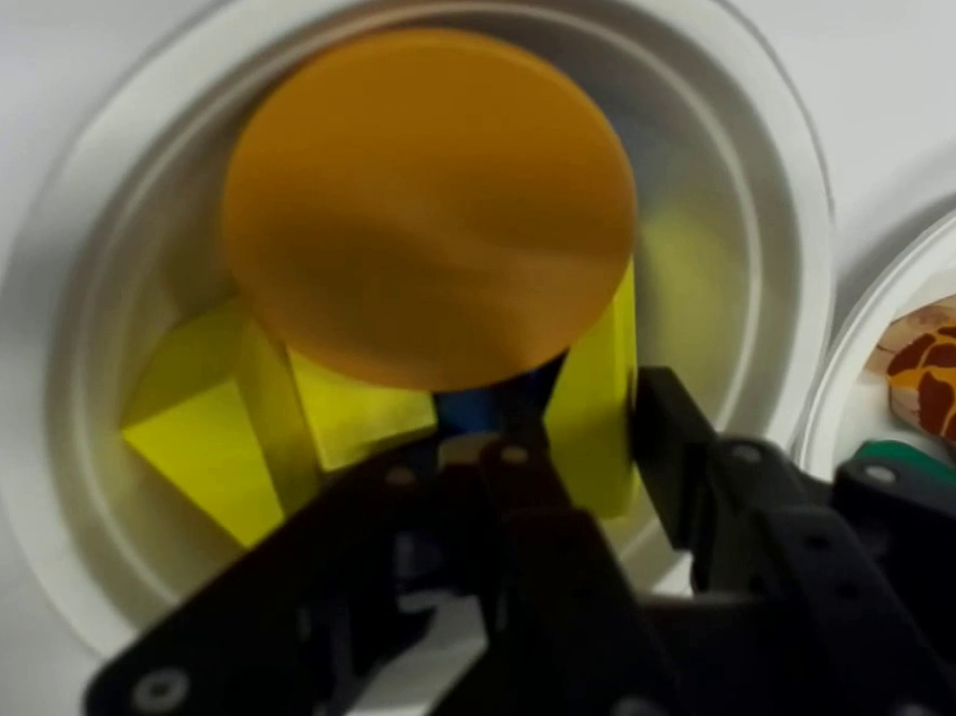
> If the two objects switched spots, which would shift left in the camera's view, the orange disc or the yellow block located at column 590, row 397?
the yellow block
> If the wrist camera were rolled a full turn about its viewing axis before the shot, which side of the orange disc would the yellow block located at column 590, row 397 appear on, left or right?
right
